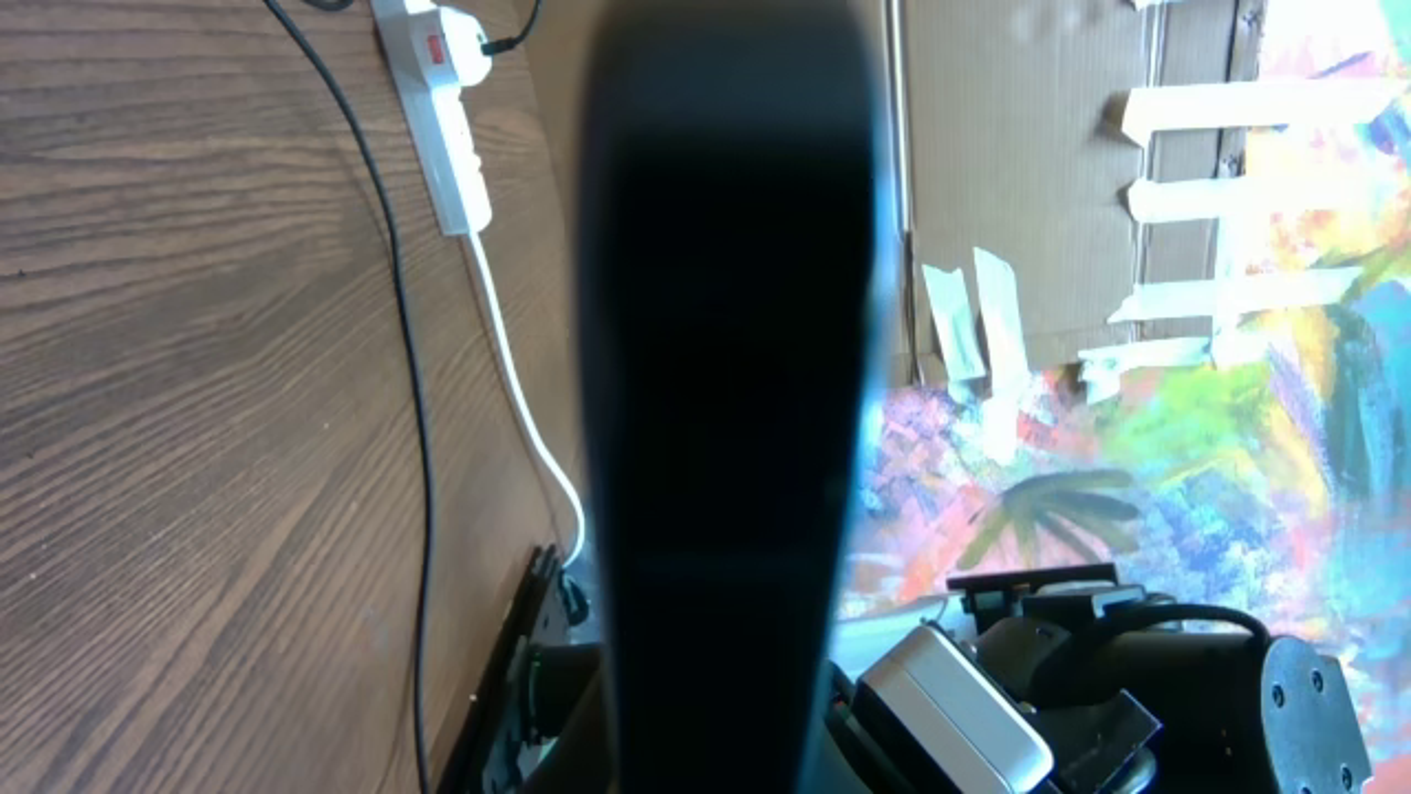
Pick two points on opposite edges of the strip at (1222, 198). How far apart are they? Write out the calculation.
Actual size ≈ 31.3 cm
Endpoints: (1127, 201), (1367, 195)
Size in pixels = √((1367 − 1127)² + (201 − 195)²) = 240 px
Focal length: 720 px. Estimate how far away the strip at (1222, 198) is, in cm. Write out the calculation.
Depth = focal length × actual size / size in pixels = 720 × 31.3 / 240 = 93.9 cm
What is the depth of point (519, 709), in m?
0.500
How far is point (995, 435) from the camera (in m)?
1.070
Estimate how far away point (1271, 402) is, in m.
1.046
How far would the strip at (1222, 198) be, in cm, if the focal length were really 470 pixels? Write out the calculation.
Depth = focal length × actual size / size in pixels = 470 × 31.3 / 240 = 61.3 cm
